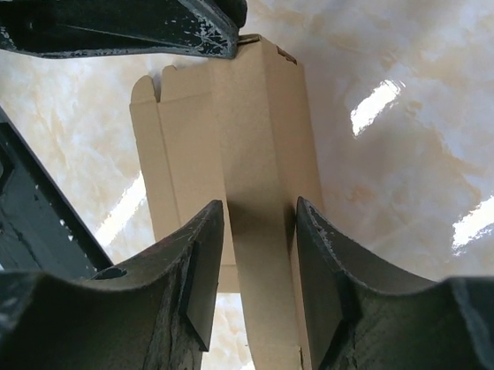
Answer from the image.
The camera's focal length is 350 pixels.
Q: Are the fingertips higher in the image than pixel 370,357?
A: Yes.
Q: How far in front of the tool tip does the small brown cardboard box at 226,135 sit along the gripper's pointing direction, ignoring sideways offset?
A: 18 mm in the pointing direction.
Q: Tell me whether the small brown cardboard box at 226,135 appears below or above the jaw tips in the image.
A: In the image, the small brown cardboard box at 226,135 is above the jaw tips.
